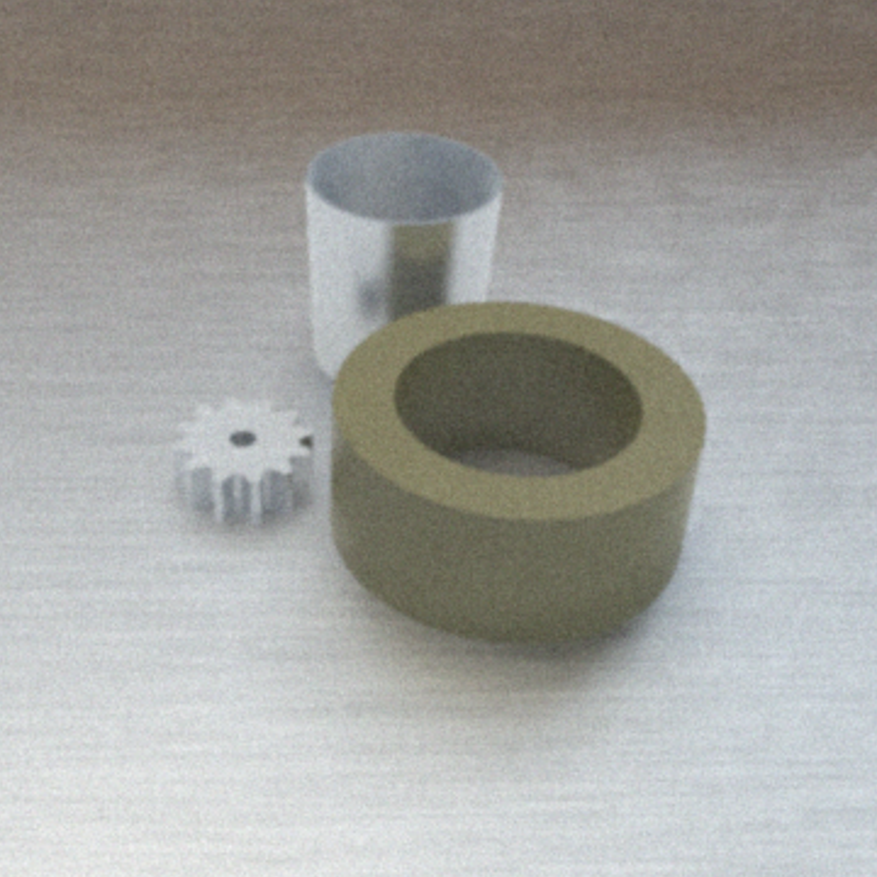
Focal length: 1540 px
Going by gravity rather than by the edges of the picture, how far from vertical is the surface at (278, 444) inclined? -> about 89 deg
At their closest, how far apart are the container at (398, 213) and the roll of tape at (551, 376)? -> about 13 mm
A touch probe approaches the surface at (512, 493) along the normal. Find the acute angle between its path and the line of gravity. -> about 0 deg
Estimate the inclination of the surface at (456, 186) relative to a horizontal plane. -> about 87 deg
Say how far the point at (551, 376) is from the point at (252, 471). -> about 104 mm
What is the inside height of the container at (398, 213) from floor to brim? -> about 68 mm
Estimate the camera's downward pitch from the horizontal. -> about 37 deg
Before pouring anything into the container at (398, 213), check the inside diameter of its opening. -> about 64 mm
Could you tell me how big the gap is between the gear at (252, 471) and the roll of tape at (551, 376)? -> about 8 mm
